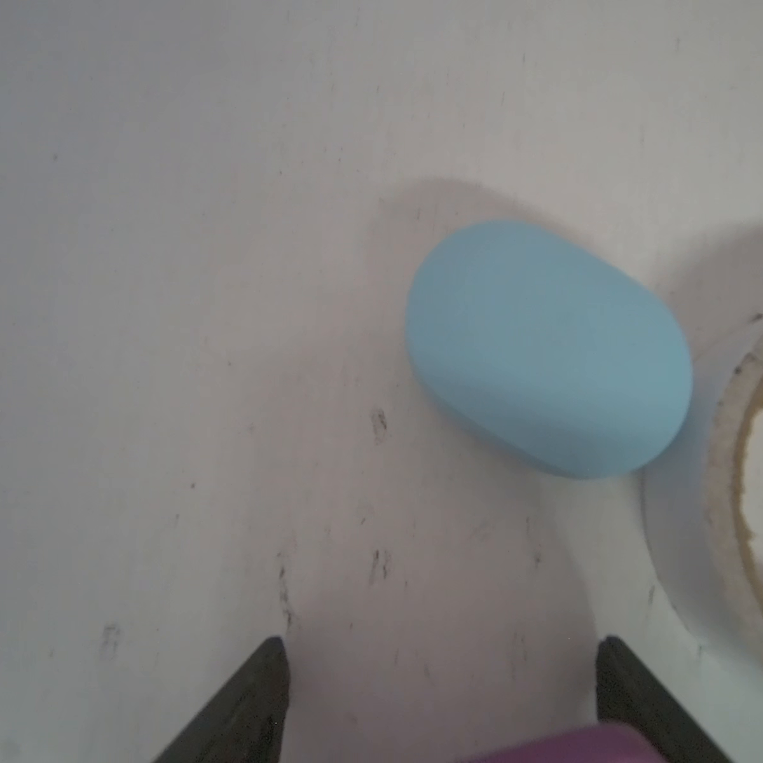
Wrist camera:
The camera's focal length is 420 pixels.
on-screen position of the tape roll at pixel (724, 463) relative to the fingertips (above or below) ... Above
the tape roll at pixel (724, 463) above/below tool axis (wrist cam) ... Up 1.7 in
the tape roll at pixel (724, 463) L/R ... Right
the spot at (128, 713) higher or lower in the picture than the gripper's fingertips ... Lower
